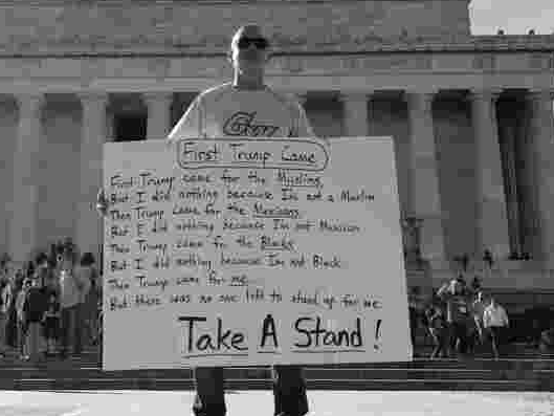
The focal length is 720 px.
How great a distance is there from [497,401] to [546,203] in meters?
35.0

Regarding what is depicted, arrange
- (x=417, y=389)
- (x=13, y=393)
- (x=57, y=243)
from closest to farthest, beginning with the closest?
1. (x=13, y=393)
2. (x=417, y=389)
3. (x=57, y=243)

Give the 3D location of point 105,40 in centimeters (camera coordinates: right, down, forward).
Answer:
(-1073, -1048, 4411)

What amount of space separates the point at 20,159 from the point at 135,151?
39748 mm

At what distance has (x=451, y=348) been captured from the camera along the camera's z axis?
2059cm

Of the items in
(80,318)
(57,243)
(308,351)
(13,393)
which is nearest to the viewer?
(308,351)

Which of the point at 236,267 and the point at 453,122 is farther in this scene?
the point at 453,122

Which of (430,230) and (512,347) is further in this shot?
(430,230)

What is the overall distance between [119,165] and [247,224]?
961 mm

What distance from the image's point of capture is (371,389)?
13668mm

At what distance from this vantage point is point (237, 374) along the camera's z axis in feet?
45.9

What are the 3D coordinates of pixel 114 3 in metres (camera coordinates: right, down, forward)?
(-10.64, -13.39, 46.28)

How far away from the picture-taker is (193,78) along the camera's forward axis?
1694 inches

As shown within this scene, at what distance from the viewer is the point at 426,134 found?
144 ft

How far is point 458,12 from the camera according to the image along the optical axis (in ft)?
158

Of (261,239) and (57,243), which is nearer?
(261,239)

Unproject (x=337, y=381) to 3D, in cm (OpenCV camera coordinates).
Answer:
(113, 327, 1378)

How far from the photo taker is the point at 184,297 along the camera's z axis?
4580 mm

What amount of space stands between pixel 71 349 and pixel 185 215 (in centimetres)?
1355

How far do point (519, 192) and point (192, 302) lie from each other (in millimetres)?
45368

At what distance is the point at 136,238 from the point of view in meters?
4.72

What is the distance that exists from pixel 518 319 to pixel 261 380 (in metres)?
17.4

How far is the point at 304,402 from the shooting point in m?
4.56
